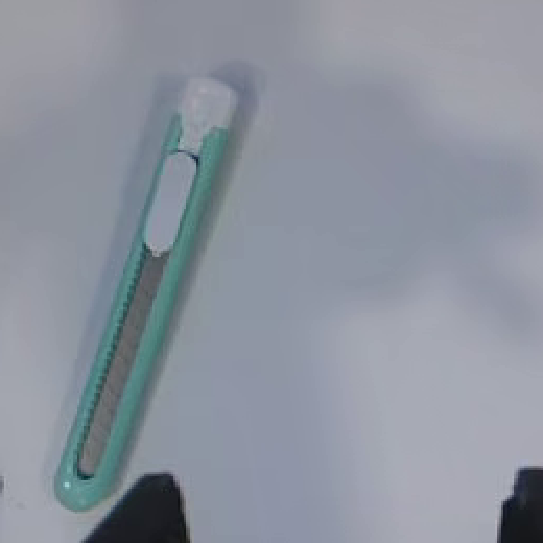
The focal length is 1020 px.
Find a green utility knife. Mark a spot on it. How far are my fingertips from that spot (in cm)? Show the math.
Where the fingertips would meet: at (339, 501), depth ≈ 12.1 cm
Green utility knife: at (109, 410), depth ≈ 29.1 cm
Forward = object depth - fingertip depth = 29.1 - 12.1 = 17.0 cm
Right of the fingertips ≈ -6.7 cm
Down from the fingertips ≈ 1.0 cm
Distance = sqrt(forward^2 + right^2 + down^2) = sqrt(17.0^2 + (-6.7)^2 + 1.0^2) = 18.3 cm
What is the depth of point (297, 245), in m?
0.295
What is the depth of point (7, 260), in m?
0.301
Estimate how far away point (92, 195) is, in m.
0.299
